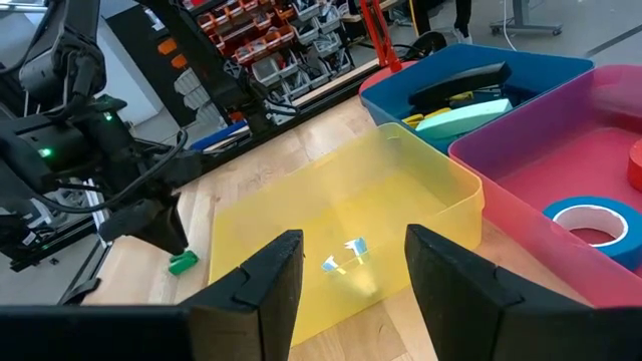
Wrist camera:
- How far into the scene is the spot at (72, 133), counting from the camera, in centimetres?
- 33.5 cm
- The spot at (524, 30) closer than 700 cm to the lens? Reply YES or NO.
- YES
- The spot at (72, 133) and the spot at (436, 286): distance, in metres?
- 0.392 m
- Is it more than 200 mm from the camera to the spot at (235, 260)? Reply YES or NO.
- YES
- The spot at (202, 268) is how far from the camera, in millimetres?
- 443 mm
